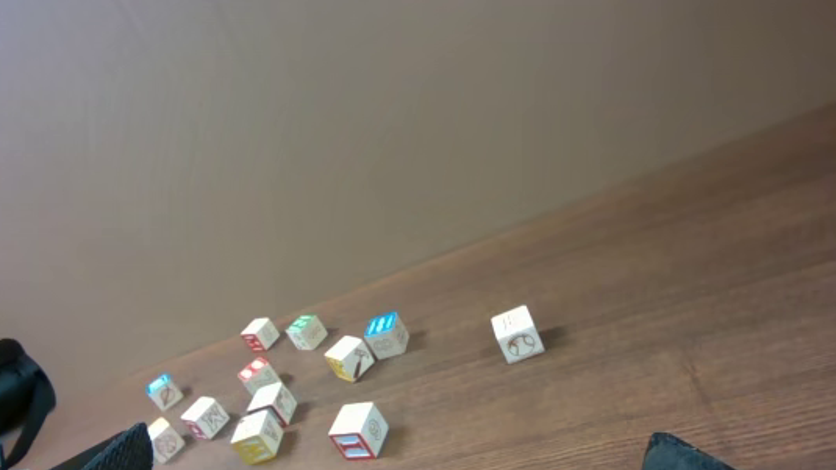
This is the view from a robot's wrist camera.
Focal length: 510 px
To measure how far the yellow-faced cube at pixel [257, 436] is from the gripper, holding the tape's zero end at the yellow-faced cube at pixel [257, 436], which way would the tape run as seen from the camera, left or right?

right

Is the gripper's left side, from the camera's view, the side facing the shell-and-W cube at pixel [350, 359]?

yes

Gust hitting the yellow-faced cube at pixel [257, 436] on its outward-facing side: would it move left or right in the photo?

right

